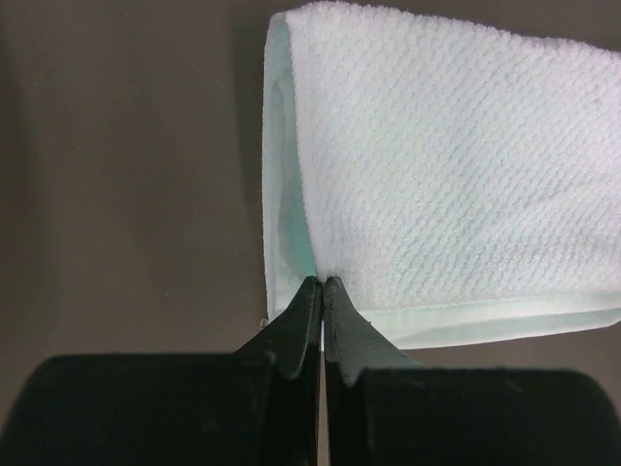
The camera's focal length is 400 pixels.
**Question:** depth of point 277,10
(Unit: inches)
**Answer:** 6.2 in.

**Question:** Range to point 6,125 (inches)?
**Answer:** 5.7 in.

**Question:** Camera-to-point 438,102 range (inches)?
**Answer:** 6.2 in.

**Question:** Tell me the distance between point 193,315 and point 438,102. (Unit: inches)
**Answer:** 5.3 in.

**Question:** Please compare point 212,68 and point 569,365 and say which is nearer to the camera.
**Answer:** Point 212,68.

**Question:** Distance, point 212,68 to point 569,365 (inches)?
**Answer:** 9.7 in.

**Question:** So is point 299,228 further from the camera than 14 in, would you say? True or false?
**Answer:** False.

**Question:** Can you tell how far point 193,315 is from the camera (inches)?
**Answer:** 6.8 in.

